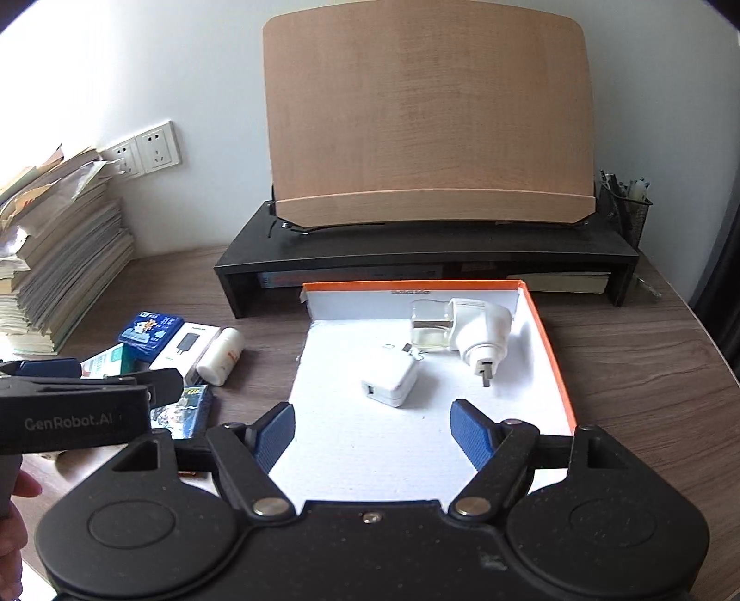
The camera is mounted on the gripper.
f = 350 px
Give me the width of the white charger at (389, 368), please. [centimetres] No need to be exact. 5
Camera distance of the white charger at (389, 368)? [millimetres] 281
